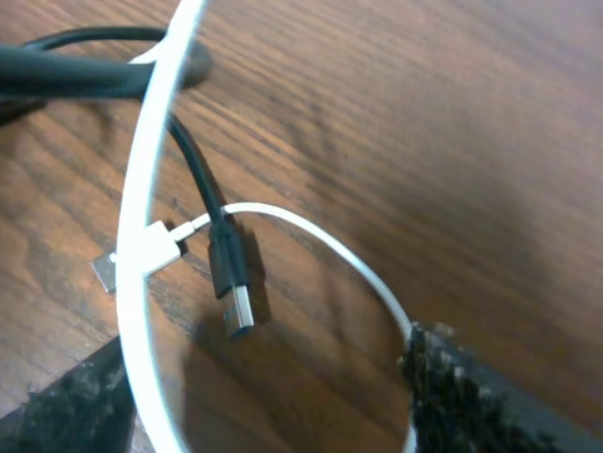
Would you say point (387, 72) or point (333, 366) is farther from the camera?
point (387, 72)

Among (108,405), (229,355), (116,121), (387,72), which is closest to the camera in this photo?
(108,405)

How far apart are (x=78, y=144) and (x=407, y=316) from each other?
0.436ft

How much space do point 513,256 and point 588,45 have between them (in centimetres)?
12.8

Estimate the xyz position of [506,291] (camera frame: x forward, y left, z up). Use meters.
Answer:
(0.151, -0.072, -0.023)

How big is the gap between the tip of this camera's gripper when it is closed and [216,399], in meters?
0.035

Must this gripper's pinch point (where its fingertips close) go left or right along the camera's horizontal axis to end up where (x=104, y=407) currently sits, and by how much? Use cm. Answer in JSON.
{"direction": "left", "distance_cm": 2.4}

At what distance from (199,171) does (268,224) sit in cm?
3.2

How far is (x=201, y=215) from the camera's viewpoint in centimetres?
14.2

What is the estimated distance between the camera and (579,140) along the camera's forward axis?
0.607 feet

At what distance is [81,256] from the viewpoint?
12.9cm

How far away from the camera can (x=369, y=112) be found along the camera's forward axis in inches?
6.77

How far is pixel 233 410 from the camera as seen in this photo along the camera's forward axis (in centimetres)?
12.0

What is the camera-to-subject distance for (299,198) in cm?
15.1

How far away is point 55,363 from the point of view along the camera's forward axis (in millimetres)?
116

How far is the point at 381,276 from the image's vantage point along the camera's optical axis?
0.145m

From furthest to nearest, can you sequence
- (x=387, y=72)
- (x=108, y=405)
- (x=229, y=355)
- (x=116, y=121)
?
(x=387, y=72)
(x=116, y=121)
(x=229, y=355)
(x=108, y=405)

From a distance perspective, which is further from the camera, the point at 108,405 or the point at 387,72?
the point at 387,72

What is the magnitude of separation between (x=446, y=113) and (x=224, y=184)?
0.328 feet

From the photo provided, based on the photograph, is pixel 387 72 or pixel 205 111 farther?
pixel 387 72

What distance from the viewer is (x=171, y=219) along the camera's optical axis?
0.457 feet

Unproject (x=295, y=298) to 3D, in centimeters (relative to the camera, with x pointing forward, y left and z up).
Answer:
(13.6, 0.2, -2.4)

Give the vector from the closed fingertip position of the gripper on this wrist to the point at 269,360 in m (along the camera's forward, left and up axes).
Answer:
(0.033, 0.001, -0.007)

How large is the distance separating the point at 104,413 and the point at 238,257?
7.0 cm

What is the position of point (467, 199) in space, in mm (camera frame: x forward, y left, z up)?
(163, -64, 10)

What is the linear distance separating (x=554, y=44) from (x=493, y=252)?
0.121m

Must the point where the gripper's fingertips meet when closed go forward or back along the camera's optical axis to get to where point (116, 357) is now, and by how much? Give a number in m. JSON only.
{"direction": "back", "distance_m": 0.018}
